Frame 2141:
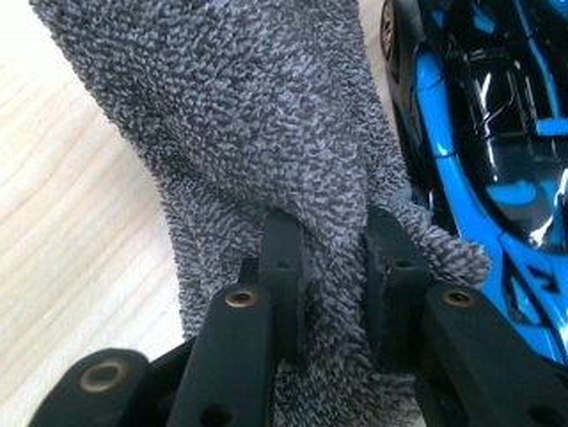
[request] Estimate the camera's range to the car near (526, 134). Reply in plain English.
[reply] The z-distance from the camera to the car near (526, 134) is 110 mm.
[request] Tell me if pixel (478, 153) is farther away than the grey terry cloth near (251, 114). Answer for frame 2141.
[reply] Yes
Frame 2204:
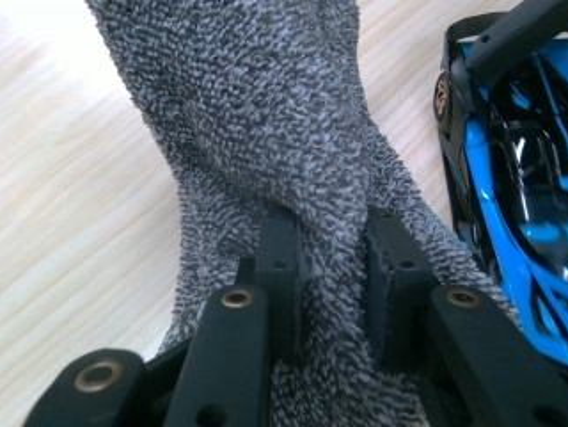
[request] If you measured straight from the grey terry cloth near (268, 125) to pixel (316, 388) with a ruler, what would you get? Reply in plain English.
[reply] The direct distance between the grey terry cloth near (268, 125) and pixel (316, 388) works out to 59 mm.
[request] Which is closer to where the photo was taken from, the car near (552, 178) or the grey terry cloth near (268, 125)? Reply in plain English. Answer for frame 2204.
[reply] Comparing the car near (552, 178) and the grey terry cloth near (268, 125), the smaller distance from the camera belongs to the grey terry cloth.
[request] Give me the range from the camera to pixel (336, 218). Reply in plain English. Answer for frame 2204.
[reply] Pixel (336, 218) appears at a camera distance of 86 mm.
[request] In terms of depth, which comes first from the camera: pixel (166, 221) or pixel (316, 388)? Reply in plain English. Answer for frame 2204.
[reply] Checking pixel (166, 221) against pixel (316, 388), the one with less depth is pixel (316, 388).
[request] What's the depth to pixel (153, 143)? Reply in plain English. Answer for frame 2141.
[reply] Pixel (153, 143) has a depth from the camera of 97 mm.
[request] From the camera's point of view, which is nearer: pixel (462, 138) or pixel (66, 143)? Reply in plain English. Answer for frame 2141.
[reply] From the camera's viewpoint, the closer of pixel (462, 138) and pixel (66, 143) is pixel (462, 138).
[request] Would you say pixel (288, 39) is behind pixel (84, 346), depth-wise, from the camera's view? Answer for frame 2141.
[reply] No
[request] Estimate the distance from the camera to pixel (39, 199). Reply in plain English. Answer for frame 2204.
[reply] From the look of it, pixel (39, 199) is 179 mm from the camera.
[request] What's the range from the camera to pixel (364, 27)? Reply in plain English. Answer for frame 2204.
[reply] Measured from the camera, pixel (364, 27) is 216 mm away.
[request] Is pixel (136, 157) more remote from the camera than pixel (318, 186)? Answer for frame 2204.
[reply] Yes
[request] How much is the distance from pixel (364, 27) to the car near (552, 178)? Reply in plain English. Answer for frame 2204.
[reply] distance from pixel (364, 27) to the car near (552, 178) is roughly 131 mm
